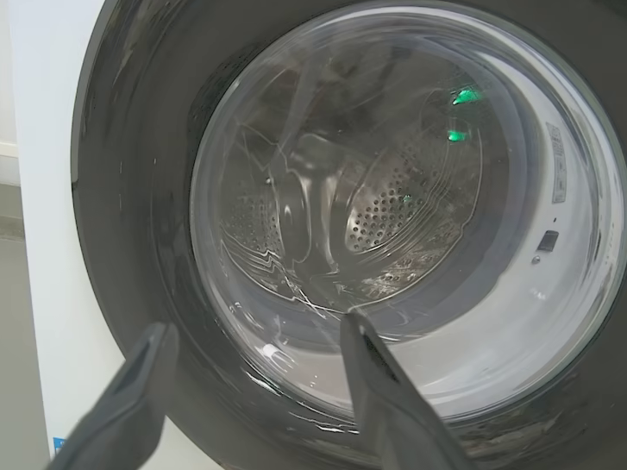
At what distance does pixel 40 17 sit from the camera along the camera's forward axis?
277 millimetres

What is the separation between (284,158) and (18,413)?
577 mm

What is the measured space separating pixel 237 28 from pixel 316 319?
0.915 feet

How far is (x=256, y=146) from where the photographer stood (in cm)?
36.8

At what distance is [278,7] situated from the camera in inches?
11.24

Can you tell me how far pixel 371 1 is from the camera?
29.2cm

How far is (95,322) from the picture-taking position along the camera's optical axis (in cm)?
37.9

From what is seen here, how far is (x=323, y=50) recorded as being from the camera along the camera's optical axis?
0.327m

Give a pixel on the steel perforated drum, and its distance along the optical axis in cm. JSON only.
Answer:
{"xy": [392, 203], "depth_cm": 40.8}

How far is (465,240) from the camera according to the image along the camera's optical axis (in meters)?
0.420

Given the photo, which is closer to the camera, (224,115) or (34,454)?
(224,115)

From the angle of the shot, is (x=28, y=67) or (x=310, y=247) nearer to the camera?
(x=28, y=67)

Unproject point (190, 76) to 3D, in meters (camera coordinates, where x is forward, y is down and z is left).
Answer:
(0.297, -0.113, 0.088)

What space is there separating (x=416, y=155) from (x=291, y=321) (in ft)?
0.653

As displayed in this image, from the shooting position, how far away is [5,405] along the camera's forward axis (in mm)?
588

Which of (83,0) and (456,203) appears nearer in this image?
(83,0)

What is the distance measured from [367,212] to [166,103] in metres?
0.207

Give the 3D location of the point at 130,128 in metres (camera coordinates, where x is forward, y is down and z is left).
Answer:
(0.292, -0.076, 0.131)
